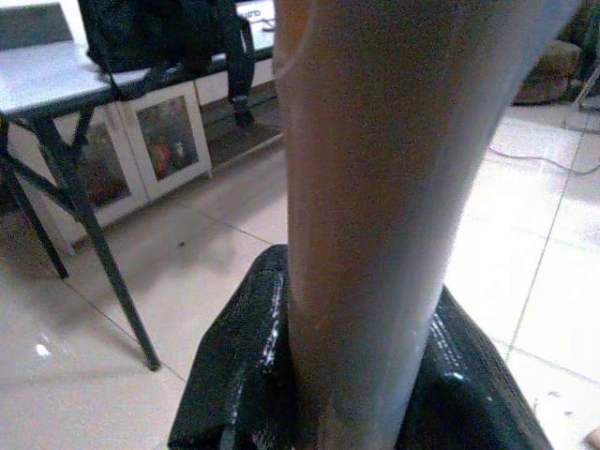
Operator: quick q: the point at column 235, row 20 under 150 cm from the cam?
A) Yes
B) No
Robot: A
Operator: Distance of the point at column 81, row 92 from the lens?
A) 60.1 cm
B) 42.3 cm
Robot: A
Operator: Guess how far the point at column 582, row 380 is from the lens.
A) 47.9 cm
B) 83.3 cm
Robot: B
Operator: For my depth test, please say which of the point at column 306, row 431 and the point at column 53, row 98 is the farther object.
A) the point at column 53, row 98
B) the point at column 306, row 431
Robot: A
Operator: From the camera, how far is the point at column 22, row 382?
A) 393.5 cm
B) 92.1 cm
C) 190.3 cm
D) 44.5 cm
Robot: B
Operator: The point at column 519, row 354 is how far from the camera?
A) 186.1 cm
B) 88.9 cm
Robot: B
